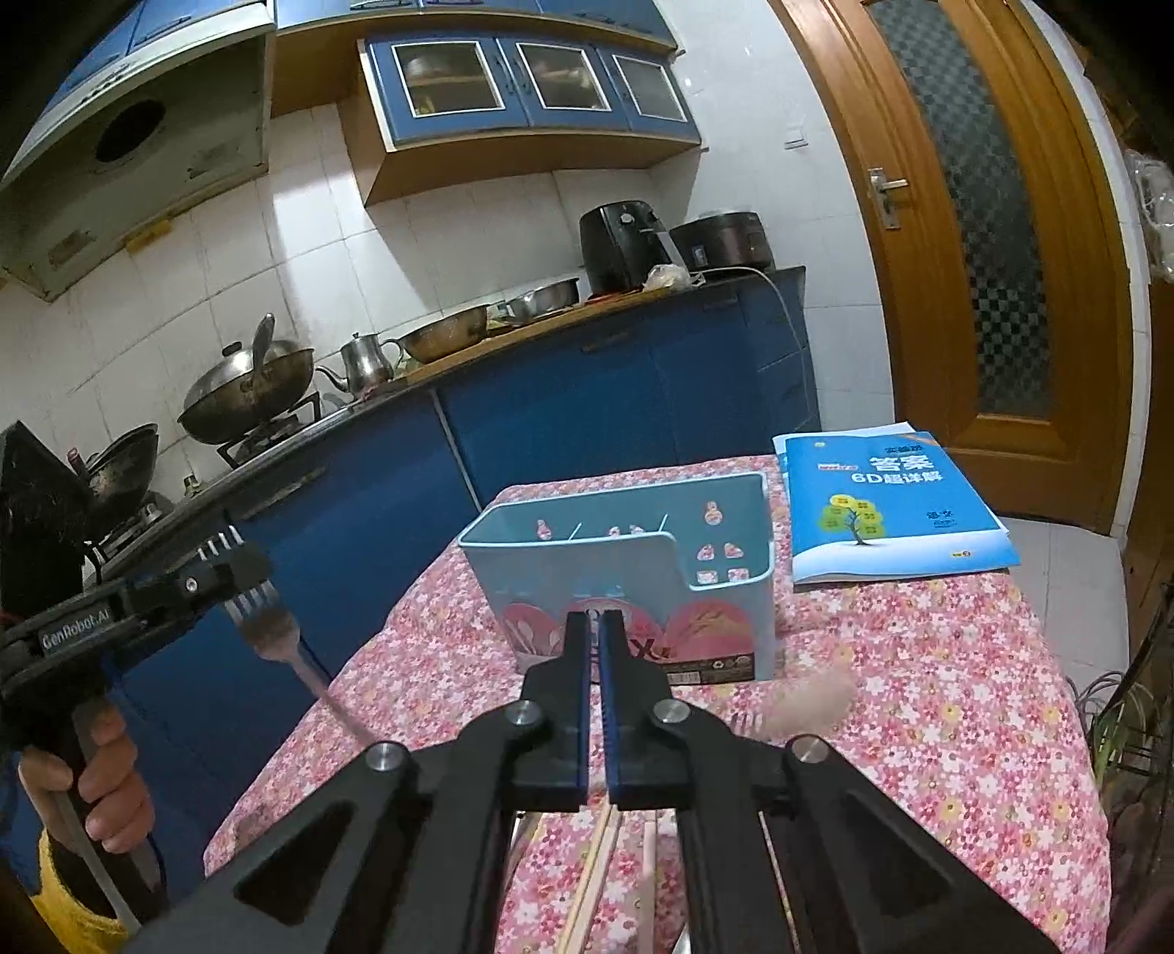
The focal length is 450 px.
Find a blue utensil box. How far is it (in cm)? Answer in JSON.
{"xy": [623, 572], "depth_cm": 23.7}
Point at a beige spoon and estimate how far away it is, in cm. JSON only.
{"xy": [806, 705], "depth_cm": 21.6}
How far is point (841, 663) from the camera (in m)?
0.247
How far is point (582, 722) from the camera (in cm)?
7.8
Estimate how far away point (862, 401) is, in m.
1.299
